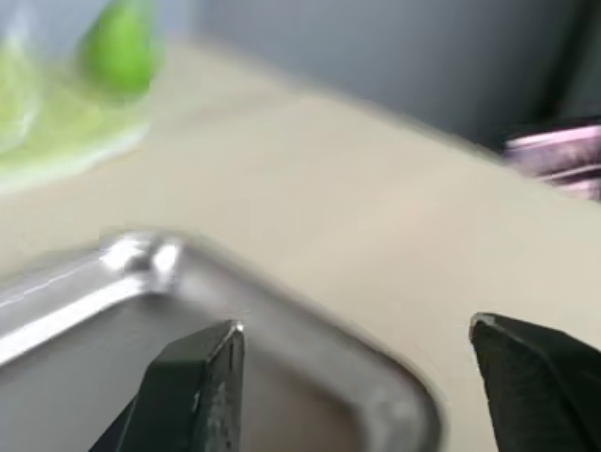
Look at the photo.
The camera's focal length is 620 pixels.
Looking at the metal tray at (403,426) and the spot at pixel (81,262), the one further back is the spot at pixel (81,262).
From the viewpoint of this photo, the spot at pixel (282,329) is 32.3 centimeters away.
The z-distance from the camera to the spot at pixel (313,407) is 28.4 centimeters.
